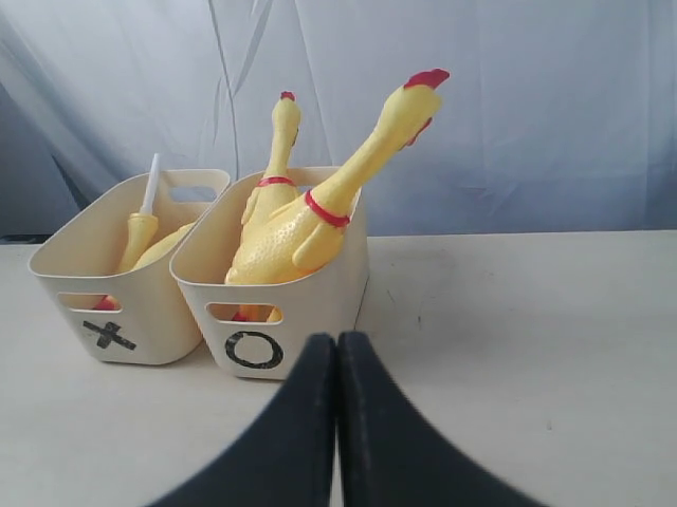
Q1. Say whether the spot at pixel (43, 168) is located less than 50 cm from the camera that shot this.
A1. No.

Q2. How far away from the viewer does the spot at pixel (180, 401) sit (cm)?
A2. 56.8 cm, roughly.

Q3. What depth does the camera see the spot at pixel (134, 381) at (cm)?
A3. The spot at pixel (134, 381) sits about 60.6 cm away.

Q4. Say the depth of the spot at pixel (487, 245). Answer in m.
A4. 0.724 m, roughly.

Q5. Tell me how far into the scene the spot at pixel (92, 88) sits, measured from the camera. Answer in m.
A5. 0.943 m, roughly.

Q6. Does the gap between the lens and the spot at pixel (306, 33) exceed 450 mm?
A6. Yes.

